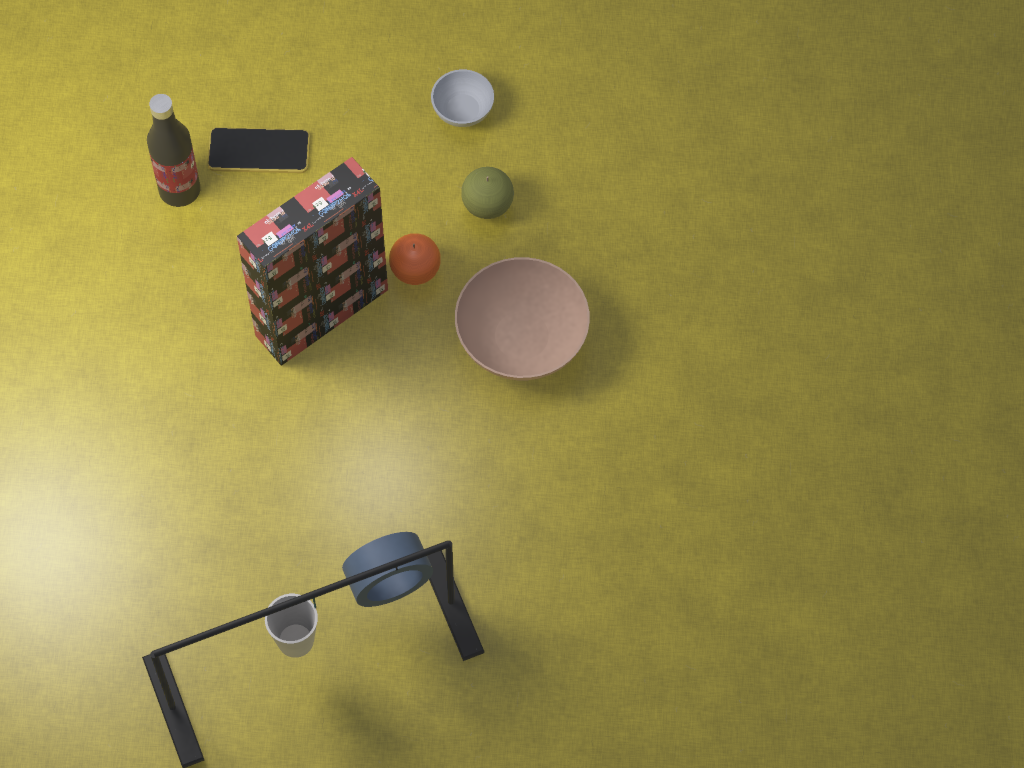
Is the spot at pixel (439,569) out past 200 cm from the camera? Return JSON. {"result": true}
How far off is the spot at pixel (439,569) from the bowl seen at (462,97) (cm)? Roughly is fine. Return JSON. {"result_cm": 73}
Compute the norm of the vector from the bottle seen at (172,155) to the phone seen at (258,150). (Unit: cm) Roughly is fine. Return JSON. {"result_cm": 19}
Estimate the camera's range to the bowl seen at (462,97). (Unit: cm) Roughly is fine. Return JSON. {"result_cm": 377}
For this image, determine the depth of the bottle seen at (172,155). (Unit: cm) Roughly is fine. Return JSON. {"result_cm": 356}
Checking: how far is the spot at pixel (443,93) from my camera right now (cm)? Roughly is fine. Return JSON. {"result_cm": 376}
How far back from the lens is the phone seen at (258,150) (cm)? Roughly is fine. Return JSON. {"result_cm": 372}
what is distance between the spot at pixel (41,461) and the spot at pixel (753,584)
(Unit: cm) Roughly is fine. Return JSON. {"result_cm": 97}
